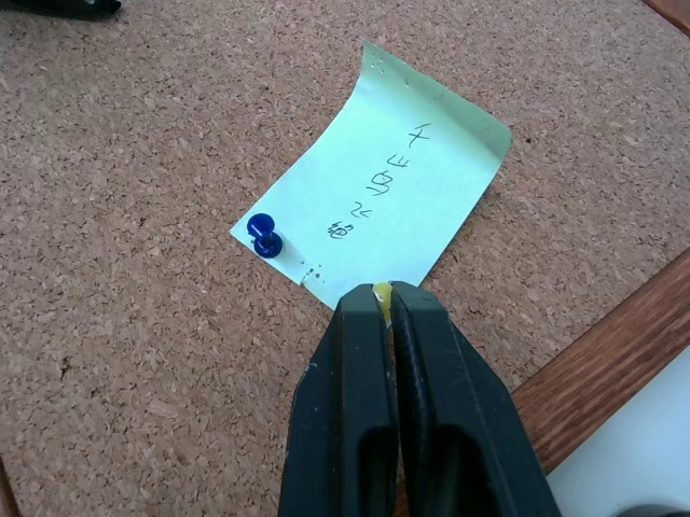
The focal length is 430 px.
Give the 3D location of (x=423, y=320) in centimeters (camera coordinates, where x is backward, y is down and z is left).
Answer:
(-7.8, 1.1, -1.5)

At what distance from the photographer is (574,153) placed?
5.47 inches

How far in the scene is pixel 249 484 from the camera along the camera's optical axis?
0.312 ft

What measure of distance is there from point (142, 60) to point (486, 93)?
11.8cm

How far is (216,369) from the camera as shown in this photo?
0.10 m

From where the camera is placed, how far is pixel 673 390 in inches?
4.83

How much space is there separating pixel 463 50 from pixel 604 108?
0.177ft

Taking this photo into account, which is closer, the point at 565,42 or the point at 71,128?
the point at 71,128

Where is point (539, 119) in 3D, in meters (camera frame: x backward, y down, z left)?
(-0.144, -0.048, -0.068)

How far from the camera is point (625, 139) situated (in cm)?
14.3

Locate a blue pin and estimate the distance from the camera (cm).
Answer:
(263, 236), 10.7 cm

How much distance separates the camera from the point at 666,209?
133 millimetres

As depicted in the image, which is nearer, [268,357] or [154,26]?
[268,357]

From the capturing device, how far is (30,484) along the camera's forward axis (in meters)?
0.09

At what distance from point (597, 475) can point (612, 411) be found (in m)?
0.02

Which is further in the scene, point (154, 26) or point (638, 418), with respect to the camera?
point (154, 26)

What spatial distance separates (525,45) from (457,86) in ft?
0.12

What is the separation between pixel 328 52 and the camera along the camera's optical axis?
149 mm
